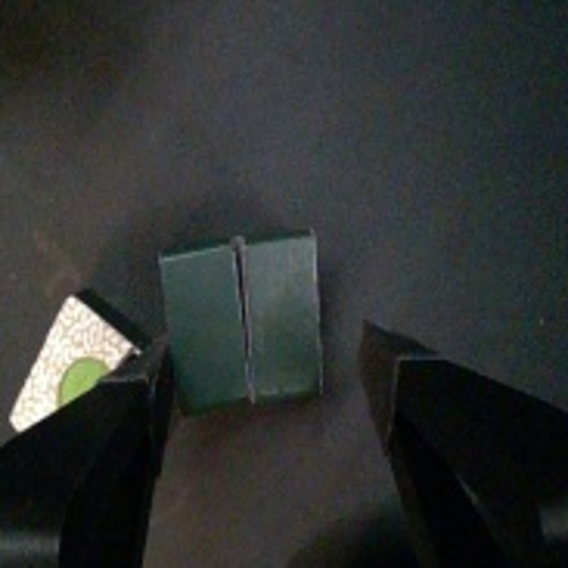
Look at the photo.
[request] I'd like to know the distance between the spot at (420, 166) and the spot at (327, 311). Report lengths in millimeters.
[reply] 57 millimeters
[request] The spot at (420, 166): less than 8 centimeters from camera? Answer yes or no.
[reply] no
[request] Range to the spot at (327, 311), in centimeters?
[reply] 19.3 centimeters
